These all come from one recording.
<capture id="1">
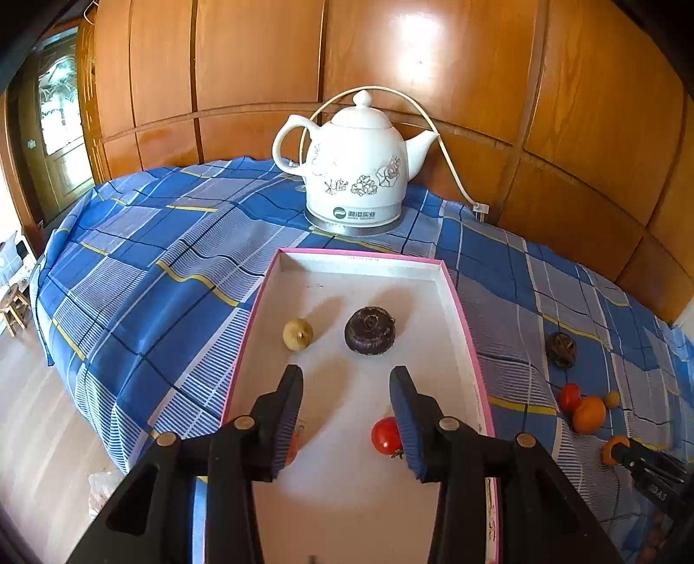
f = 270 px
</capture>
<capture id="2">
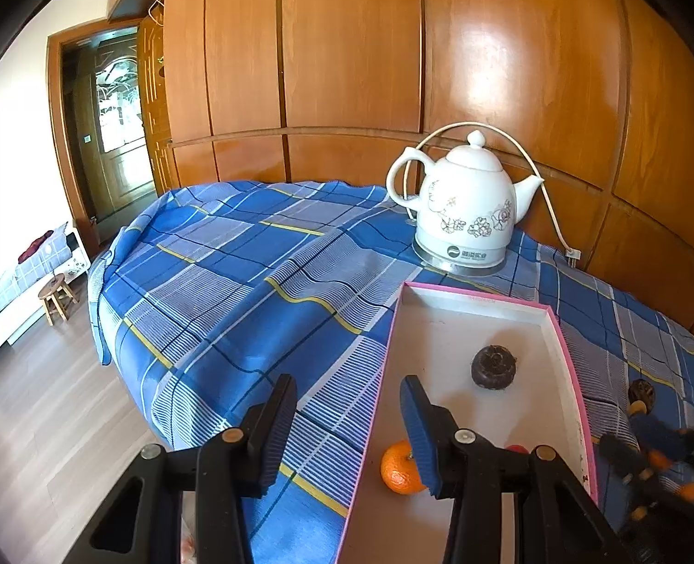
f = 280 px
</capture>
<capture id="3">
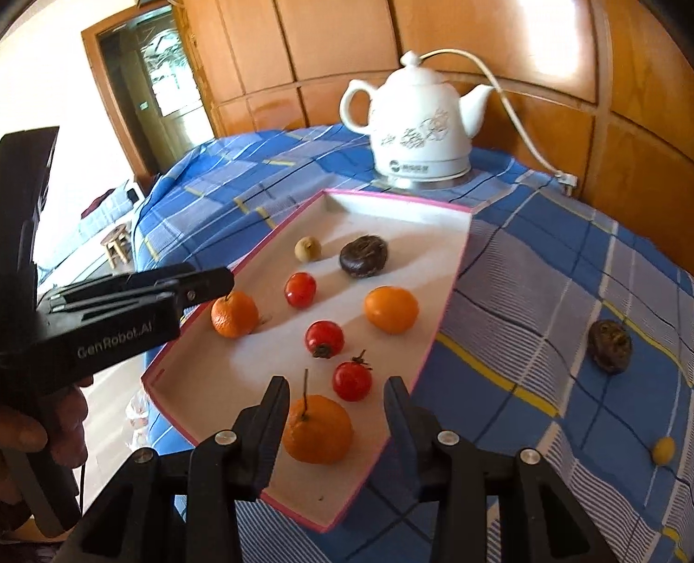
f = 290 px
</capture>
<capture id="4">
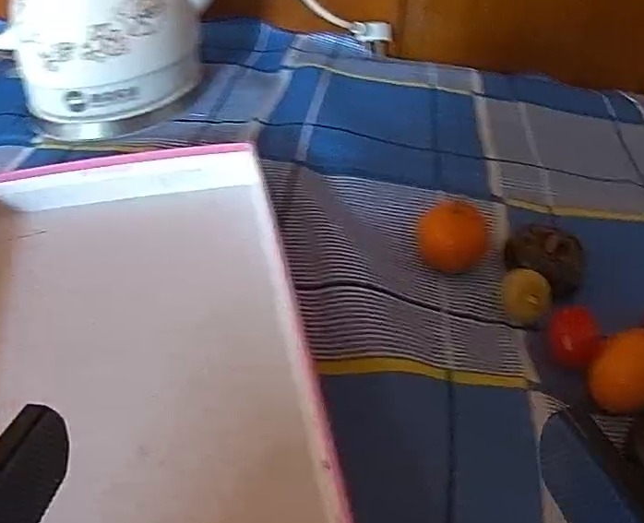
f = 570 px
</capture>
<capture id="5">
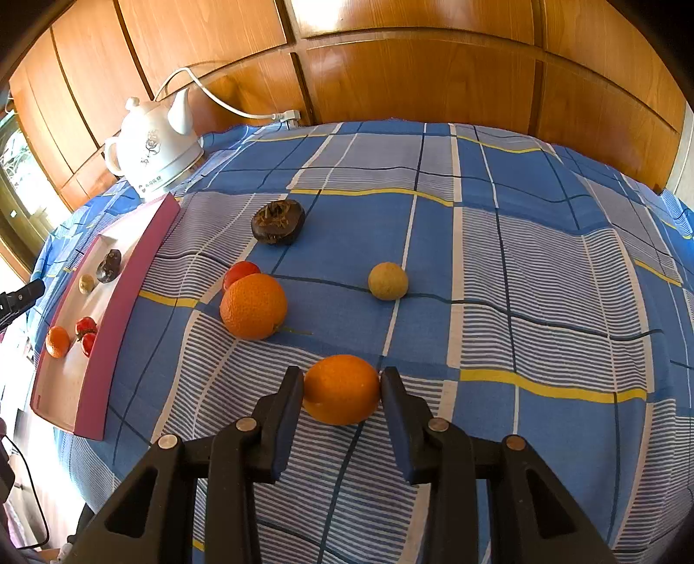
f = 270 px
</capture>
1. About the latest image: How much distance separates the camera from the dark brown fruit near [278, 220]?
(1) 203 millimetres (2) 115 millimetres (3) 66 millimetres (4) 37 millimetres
1
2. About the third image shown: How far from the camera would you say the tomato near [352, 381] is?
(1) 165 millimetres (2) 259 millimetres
1
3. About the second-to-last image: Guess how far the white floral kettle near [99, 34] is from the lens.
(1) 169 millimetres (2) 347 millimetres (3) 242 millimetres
2
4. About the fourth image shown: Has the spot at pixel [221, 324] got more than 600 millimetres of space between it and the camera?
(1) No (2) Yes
1
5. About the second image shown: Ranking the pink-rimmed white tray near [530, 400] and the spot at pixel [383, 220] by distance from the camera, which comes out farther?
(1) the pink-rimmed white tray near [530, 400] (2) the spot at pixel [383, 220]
2
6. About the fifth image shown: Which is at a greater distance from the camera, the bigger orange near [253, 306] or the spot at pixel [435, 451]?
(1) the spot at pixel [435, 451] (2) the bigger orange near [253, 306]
2
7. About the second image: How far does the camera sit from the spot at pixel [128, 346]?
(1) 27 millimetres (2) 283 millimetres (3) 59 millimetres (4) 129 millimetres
2
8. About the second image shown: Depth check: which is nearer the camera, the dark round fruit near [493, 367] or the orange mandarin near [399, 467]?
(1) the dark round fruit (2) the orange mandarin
2
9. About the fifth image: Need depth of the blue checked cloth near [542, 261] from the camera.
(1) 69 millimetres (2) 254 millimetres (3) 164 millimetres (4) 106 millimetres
3
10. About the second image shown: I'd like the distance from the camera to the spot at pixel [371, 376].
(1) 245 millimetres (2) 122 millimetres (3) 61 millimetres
1
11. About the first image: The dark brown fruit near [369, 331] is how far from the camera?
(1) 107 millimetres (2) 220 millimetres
2
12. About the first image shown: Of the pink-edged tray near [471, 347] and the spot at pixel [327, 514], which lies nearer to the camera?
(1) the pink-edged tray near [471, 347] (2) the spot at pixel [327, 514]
2
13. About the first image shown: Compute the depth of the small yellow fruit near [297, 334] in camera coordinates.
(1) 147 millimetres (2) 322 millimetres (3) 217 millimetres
3
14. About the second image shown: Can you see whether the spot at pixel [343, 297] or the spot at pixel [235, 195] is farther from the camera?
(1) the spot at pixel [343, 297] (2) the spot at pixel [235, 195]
2
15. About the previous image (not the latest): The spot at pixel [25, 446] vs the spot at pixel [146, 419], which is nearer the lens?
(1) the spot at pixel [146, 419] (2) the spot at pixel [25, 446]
2
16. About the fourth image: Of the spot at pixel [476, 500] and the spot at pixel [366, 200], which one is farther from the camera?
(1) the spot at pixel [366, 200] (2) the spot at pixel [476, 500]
1
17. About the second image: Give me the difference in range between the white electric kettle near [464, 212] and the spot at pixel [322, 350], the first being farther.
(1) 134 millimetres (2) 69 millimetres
2
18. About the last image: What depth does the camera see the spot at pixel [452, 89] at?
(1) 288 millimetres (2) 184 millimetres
1
